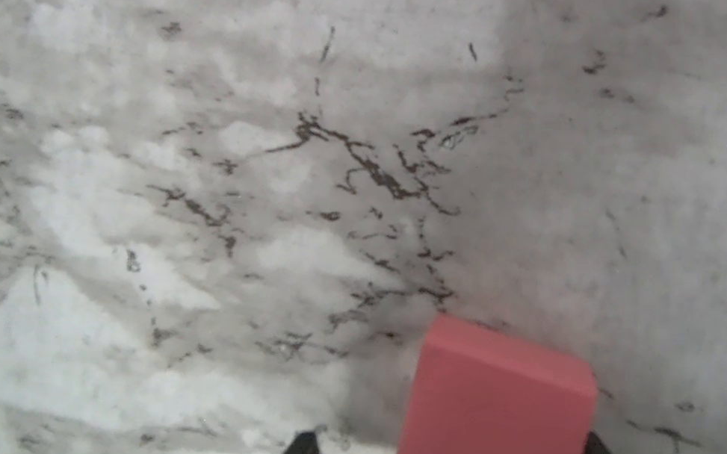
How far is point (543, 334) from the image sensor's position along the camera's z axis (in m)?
0.095

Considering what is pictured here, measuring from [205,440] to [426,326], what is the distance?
0.184 feet

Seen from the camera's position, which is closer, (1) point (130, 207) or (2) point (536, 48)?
(2) point (536, 48)

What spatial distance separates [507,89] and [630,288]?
4.2cm

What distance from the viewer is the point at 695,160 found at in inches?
3.20

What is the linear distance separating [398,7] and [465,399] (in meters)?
0.069

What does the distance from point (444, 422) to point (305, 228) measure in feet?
0.147

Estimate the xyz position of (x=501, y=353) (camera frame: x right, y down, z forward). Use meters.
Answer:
(0.025, 0.021, 0.089)

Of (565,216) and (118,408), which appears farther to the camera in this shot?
(118,408)

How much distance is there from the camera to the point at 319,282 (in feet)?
0.356

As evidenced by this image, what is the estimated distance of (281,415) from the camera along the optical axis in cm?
11.5

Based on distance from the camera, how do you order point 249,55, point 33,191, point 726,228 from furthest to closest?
point 33,191 → point 249,55 → point 726,228

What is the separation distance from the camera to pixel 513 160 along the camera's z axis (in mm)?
92

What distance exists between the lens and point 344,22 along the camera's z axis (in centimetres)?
9.9

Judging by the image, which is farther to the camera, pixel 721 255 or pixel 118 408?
pixel 118 408

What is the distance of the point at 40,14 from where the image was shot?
122 millimetres

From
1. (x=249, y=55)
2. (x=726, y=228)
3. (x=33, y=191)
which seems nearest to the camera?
(x=726, y=228)

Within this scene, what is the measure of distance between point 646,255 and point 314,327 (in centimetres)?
6.8

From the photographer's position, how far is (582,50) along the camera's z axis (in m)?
0.085

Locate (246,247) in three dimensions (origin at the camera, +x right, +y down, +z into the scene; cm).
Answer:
(-2.3, 0.3, 11.3)

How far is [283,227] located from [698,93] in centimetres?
8.4

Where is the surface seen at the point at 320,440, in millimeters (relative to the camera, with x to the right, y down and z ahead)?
(-8, 42, 113)

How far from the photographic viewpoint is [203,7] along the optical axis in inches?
4.28
